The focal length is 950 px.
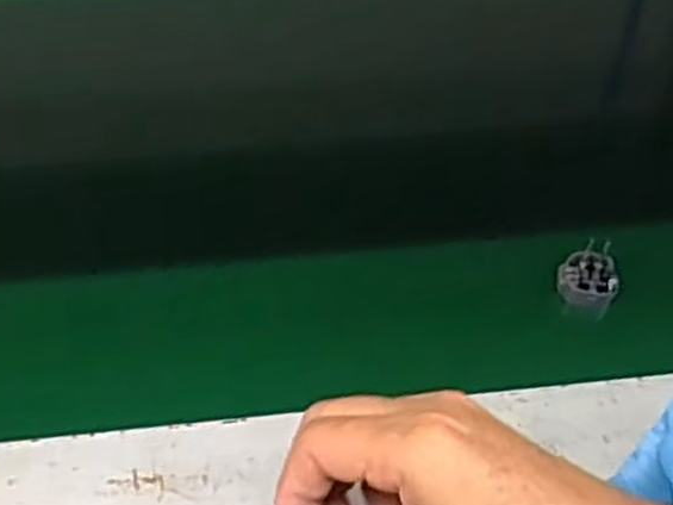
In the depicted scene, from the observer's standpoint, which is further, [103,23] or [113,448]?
[103,23]

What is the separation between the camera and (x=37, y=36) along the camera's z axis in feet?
3.154

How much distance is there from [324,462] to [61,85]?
2.474ft

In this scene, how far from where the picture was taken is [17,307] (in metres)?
0.969

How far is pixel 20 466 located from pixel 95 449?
3.3 centimetres

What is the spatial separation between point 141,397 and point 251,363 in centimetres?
12.4

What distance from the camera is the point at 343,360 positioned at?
3.306ft

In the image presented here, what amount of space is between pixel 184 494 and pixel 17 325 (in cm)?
62.5

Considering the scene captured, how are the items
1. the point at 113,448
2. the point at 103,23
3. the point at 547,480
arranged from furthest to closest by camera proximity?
1. the point at 103,23
2. the point at 113,448
3. the point at 547,480

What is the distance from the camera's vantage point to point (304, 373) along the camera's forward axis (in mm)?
1014

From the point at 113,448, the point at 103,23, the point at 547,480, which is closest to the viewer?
the point at 547,480

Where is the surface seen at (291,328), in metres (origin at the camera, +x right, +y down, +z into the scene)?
(-0.048, 0.081, 1.003)

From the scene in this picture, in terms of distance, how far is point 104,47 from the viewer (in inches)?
38.34

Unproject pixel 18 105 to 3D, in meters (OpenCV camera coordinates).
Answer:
(-0.328, -0.150, 0.983)

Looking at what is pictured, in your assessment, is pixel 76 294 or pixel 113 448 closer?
pixel 113 448

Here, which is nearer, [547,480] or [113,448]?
[547,480]

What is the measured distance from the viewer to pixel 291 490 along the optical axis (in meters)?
0.327

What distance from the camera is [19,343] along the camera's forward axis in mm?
973

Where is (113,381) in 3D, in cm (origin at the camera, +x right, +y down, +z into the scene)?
(-23.8, 13.9, 100.3)

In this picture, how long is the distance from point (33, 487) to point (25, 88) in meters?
0.661

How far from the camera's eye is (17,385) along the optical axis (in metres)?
0.971

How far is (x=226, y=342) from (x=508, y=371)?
301mm

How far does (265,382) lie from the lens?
3.333 ft
